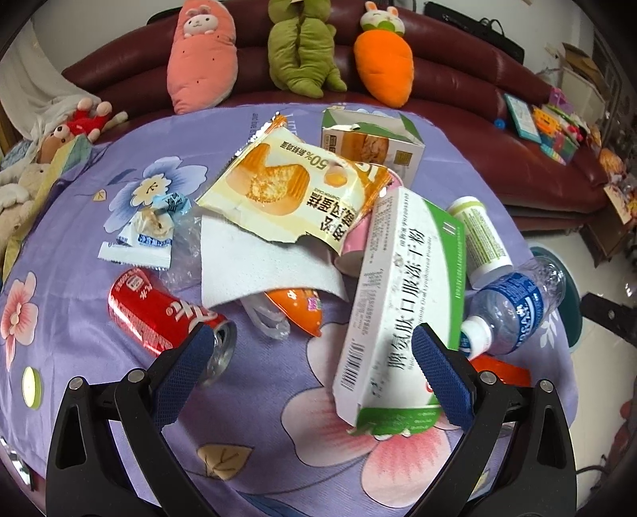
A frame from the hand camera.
(1) From the camera's point of view, which is nearer: the yellow snack bag at [295, 191] or the white-and-green carton at [398, 302]?
Solution: The white-and-green carton
(2) The pink cup at [355, 242] and the red soda can at [160, 314]: distance?
Solution: Roughly 0.144 metres
(3) how far apart the point at [360, 70] and the orange packet at [298, 310]
Solution: Roughly 0.916 metres
